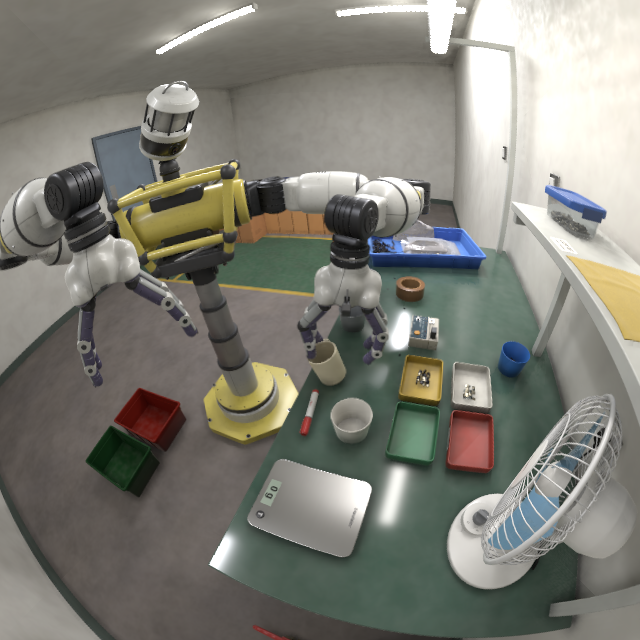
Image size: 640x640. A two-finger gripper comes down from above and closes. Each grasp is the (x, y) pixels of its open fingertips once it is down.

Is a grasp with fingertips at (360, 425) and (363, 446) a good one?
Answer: Yes

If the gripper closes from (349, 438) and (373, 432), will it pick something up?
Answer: No

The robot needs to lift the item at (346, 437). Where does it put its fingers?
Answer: [[333, 437], [372, 433]]

